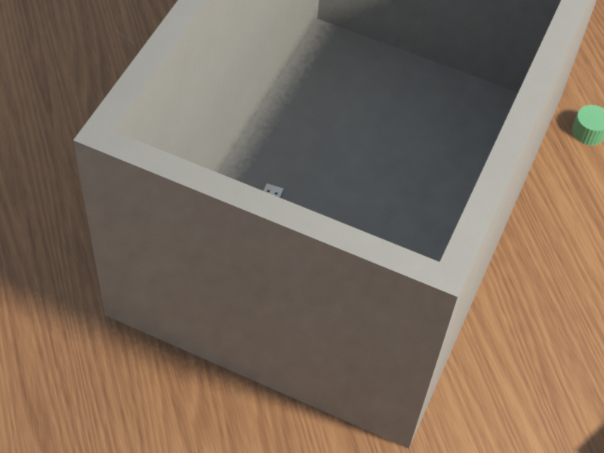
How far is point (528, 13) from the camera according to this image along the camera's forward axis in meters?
0.750

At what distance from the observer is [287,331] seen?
608 mm

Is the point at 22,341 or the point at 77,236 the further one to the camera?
the point at 77,236

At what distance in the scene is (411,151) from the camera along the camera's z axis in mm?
774

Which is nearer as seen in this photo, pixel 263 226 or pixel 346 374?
pixel 263 226

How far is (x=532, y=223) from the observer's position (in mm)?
748

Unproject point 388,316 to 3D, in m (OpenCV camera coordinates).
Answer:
(0.042, 0.044, 0.552)

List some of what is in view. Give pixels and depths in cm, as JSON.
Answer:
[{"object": "cap", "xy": [589, 125], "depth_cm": 77.8}]

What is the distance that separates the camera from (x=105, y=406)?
2.161ft

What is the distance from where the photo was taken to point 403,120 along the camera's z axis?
789 mm

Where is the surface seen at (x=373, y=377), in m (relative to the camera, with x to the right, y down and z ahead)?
(0.038, 0.081, 0.607)

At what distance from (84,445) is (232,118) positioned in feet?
0.748

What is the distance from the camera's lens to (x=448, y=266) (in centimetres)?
52.3

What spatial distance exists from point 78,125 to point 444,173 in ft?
0.821

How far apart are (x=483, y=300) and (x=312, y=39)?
24.0 cm

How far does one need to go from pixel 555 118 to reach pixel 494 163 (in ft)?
0.857

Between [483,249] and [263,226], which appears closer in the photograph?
[263,226]

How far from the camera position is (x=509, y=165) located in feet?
1.830
